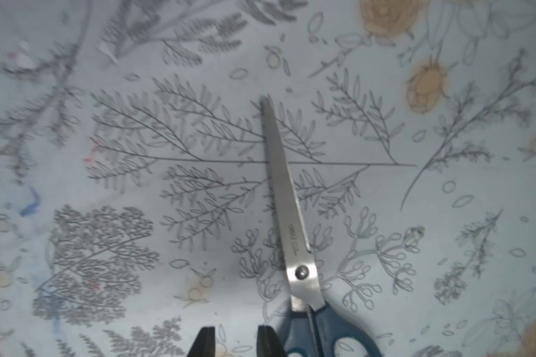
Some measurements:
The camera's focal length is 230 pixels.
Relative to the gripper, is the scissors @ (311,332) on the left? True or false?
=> False
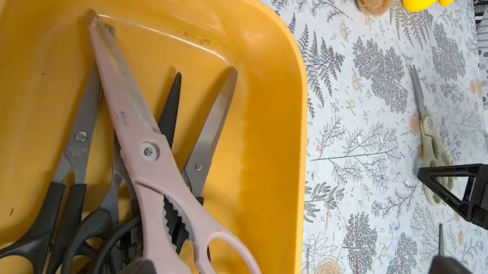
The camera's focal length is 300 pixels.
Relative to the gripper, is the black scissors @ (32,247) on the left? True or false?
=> True
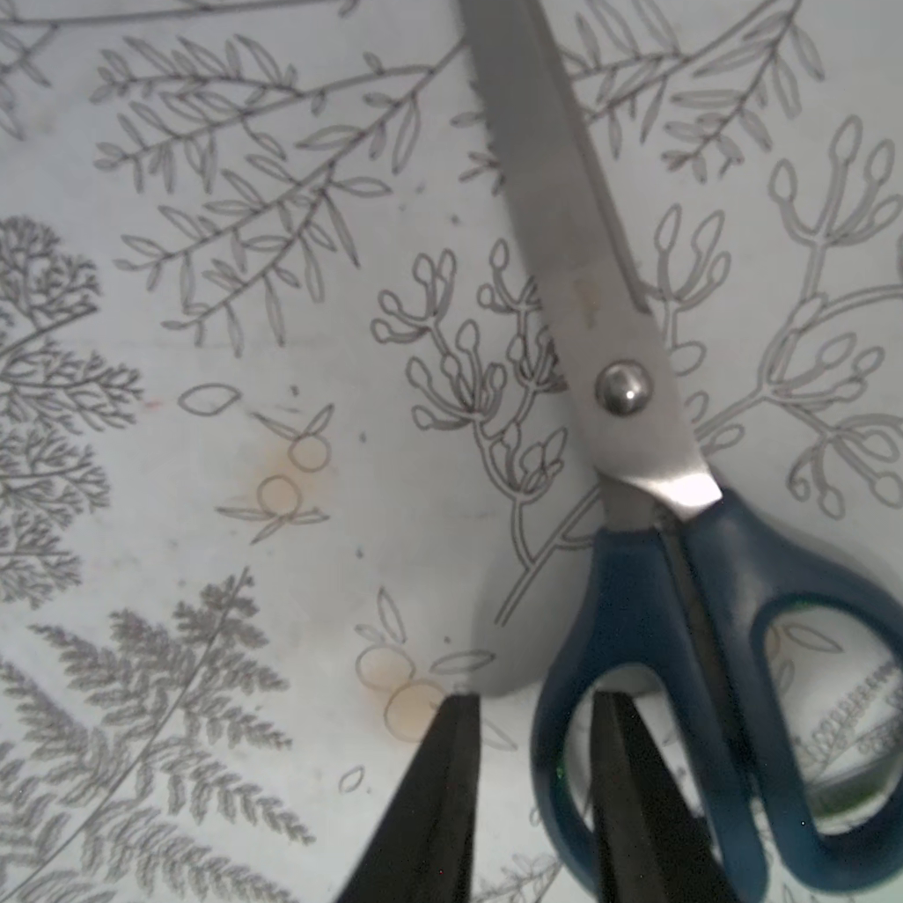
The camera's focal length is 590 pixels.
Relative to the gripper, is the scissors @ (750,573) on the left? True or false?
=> False
